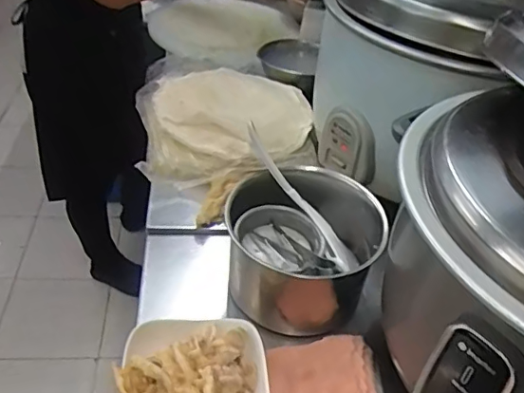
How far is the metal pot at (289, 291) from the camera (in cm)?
72.1
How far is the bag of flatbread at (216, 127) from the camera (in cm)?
95.4
